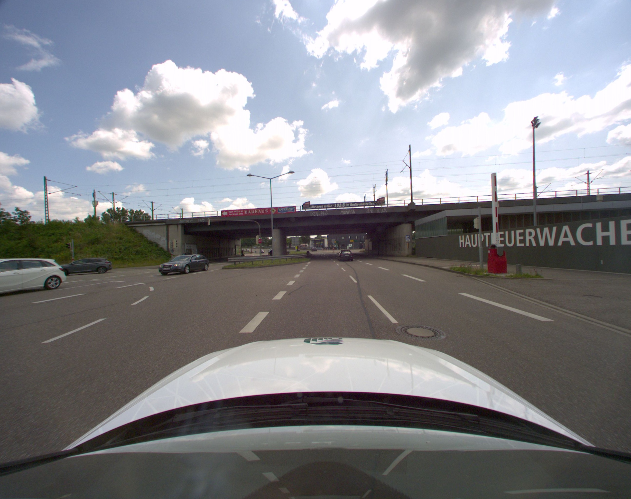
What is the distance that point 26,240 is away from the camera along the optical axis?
3211 centimetres

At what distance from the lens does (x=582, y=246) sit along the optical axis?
11430 mm

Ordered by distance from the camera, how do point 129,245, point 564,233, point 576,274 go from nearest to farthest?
point 576,274 → point 564,233 → point 129,245

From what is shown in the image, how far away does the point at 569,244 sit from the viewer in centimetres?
1205

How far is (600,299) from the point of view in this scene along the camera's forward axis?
20.3ft

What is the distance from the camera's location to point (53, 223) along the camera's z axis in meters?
38.4

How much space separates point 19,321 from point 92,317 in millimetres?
1551

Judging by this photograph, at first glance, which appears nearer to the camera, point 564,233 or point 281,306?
point 281,306

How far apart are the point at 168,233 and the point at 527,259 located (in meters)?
44.1

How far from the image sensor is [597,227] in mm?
10806

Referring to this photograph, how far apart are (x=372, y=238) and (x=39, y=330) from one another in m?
51.7

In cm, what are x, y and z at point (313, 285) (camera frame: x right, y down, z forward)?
(-27, 161, 1042)

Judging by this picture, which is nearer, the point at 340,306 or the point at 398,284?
the point at 340,306

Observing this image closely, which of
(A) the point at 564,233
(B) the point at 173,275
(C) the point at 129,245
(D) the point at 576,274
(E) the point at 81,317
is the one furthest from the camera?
(C) the point at 129,245

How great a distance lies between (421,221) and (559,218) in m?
12.8

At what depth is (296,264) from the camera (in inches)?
1021

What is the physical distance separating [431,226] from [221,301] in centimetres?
2585

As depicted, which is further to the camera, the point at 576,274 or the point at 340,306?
the point at 576,274

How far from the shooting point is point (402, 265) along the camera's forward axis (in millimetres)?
20787

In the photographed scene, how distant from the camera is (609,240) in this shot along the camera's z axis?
10.3 metres

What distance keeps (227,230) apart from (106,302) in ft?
110

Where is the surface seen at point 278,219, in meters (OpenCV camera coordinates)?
(-6.58, -4.48, 37.84)

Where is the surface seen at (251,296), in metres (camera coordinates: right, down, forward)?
(-2.34, 1.62, 8.08)
